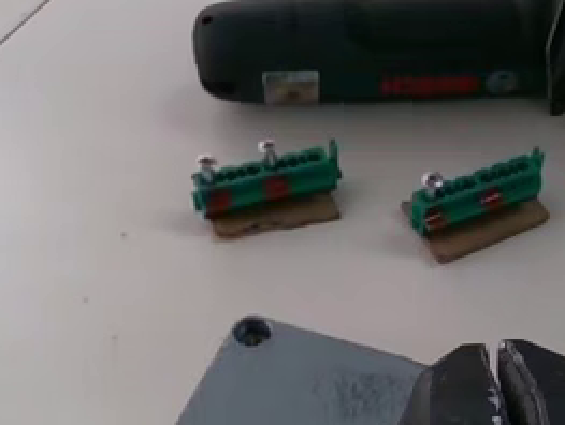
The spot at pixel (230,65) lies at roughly 0.29 metres from the camera.
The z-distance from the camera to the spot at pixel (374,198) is 0.27 metres.
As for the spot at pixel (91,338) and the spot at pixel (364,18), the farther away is the spot at pixel (364,18).
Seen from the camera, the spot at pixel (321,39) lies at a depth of 0.28 metres.
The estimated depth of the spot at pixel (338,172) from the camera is 0.27 metres.
